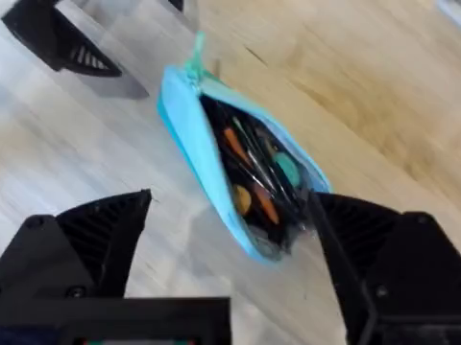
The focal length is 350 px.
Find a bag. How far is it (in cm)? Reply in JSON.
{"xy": [195, 95], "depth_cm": 32.4}
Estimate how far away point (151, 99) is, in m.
0.43
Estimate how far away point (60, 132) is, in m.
0.43
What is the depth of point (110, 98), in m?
0.43
